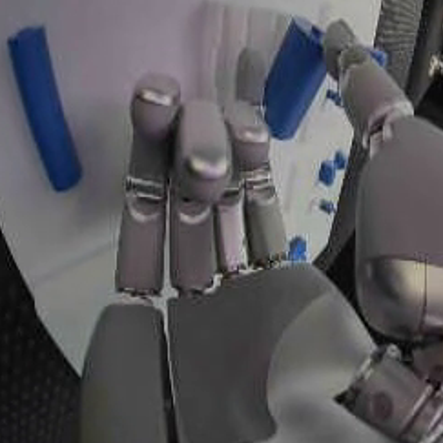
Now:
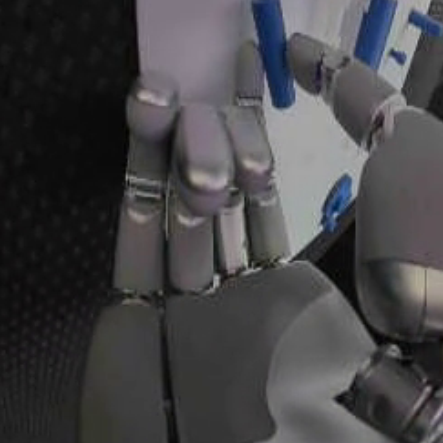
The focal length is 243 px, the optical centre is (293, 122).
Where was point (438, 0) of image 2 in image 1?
[386, 33]
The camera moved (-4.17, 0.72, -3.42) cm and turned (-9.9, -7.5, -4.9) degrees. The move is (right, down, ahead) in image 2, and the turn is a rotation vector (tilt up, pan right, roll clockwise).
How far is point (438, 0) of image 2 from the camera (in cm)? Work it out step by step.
Match in image 1: (386, 33)
Lens distortion: too large to triangulate
Depth by eye ≈ 36.3 cm
